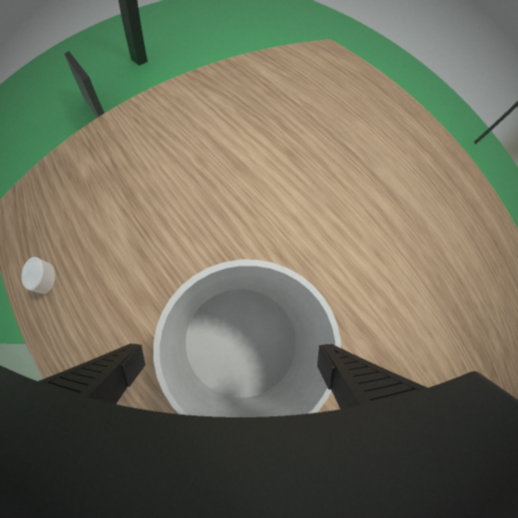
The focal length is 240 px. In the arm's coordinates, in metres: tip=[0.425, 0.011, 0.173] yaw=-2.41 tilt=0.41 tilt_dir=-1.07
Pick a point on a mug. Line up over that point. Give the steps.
Mug: at (244, 342)
Spot straight below the gripper: (227, 345)
Gap right in the picture: about 0.012 m
Gap up in the picture: about 0.001 m
Picture right, in the arm's axes = (cos(yaw), sin(yaw)) = (cos(-2.41), sin(-2.41)) = (-0.744, -0.668)
Picture up, in the arm's axes = (-sin(yaw), cos(yaw)) = (0.668, -0.744)
Move = gap right * picture right + gap up * picture up = 0.012 * (-0.744, -0.668) + 0.001 * (0.668, -0.744) = (-0.008, -0.009) m
Target = tip + move = (0.425, 0.011) + (-0.008, -0.009) = (0.417, 0.002) m
Length of the move = sqrt((-0.008)^2 + (-0.009)^2) = 0.012 m
Already lined up (within 0.02 m)? 0.012 < 0.02, so yes
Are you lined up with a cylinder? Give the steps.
Cylinder: at (38, 276)
Spot straight below the gripper: (227, 345)
Gap right in the picture: about -0.163 m
Gap up in the picture: about 0.043 m
Picture right, in the arm's axes = (cos(yaw), sin(yaw)) = (cos(-2.41), sin(-2.41)) = (-0.744, -0.668)
Picture up, in the arm's axes = (-sin(yaw), cos(yaw)) = (0.668, -0.744)
Move = gap right * picture right + gap up * picture up = -0.163 * (-0.744, -0.668) + 0.043 * (0.668, -0.744) = (0.150, 0.077) m
Target = tip + move = (0.425, 0.011) + (0.150, 0.077) = (0.575, 0.088) m
Length of the move = sqrt(0.150^2 + 0.077^2) = 0.169 m
Lined up (within 0.02 m)? 0.169 >= 0.02, so no
